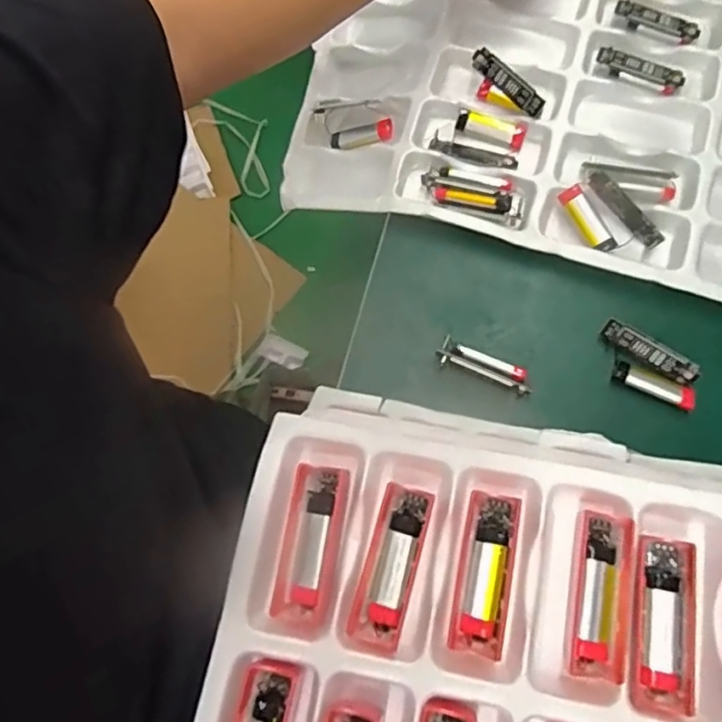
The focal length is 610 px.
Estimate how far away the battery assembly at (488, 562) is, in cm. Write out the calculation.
Opposite edges: (497, 498), (475, 642)
True size ≈ 7.8 cm
Size in pixels = √((497 − 475)² + (642 − 498)²) = 146 px
Distance from the camera = focal length × true size ÷ size in pixels = 610 × 7.8 ÷ 146 = 32.6 cm
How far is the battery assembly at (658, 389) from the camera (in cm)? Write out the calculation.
Opposite edges: (613, 366), (695, 403)
True size ≈ 6.1 cm
Size in pixels = √((695 − 613)² + (403 − 366)²) = 90 px
Distance from the camera = focal length × true size ÷ size in pixels = 610 × 6.1 ÷ 90 = 41.3 cm
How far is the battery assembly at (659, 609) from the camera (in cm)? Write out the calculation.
Opposite edges: (663, 541), (660, 695)
True size ≈ 8.1 cm
Size in pixels = √((663 − 660)² + (695 − 541)²) = 154 px
Distance from the camera = focal length × true size ÷ size in pixels = 610 × 8.1 ÷ 154 = 32.1 cm
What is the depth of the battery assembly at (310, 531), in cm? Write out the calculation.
Opposite edges: (324, 470), (299, 608)
True size ≈ 7.7 cm
Size in pixels = √((324 − 299)² + (608 − 470)²) = 140 px
Distance from the camera = focal length × true size ÷ size in pixels = 610 × 7.7 ÷ 140 = 33.5 cm
